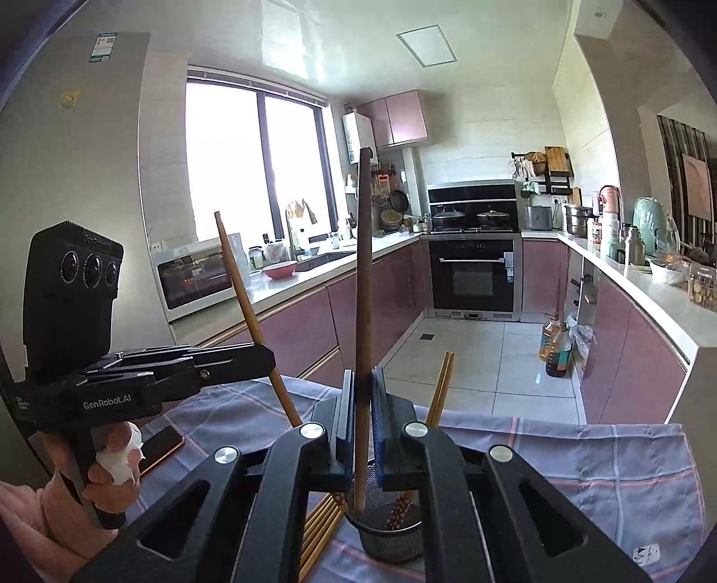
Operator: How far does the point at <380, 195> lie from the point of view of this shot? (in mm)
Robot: approx. 2705 mm
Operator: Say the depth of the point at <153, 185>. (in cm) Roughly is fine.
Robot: approx. 94 cm
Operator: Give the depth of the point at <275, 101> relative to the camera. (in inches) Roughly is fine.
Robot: approx. 66 in
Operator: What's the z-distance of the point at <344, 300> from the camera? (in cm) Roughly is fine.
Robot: approx. 141 cm
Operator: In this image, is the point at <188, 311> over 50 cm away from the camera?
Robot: yes
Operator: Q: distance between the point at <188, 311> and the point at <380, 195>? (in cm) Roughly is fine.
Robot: approx. 235 cm
